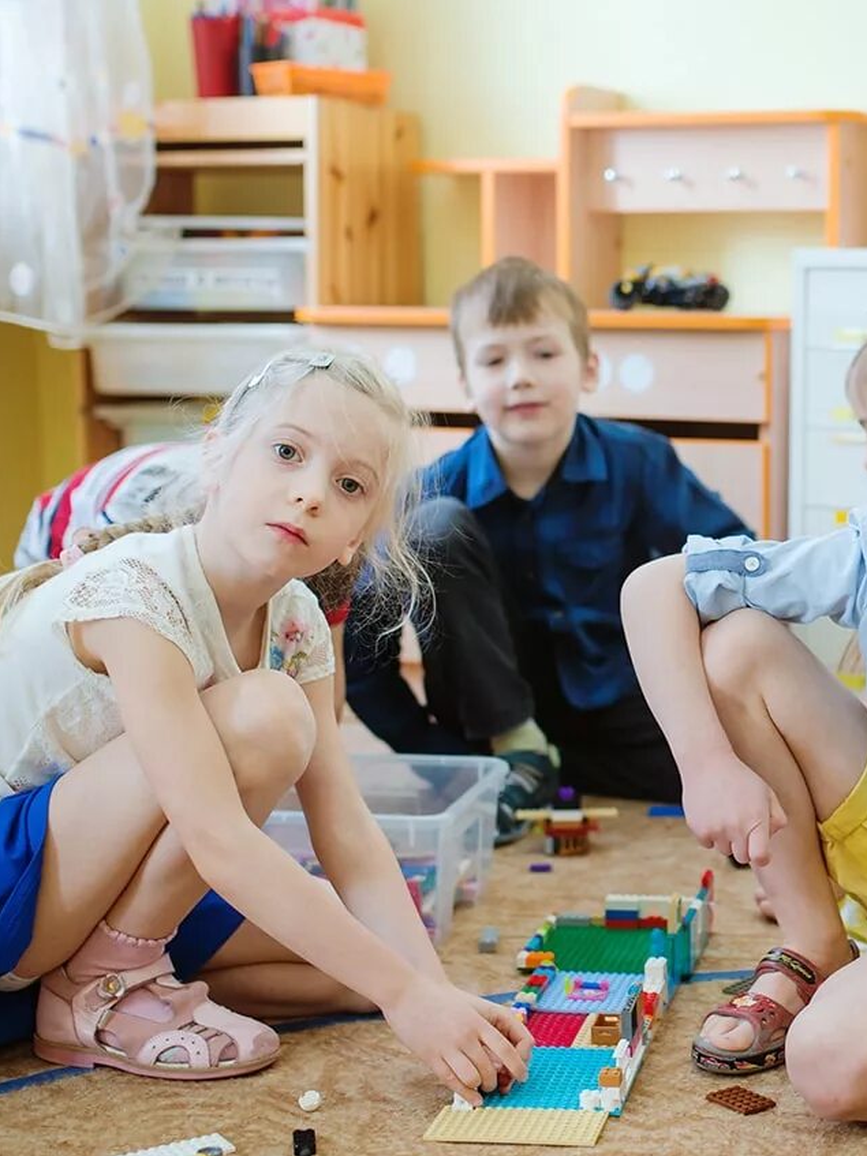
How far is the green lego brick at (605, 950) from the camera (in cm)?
161.8
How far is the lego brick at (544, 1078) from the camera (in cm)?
134.0
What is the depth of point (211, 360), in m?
2.908
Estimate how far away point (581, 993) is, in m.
1.486
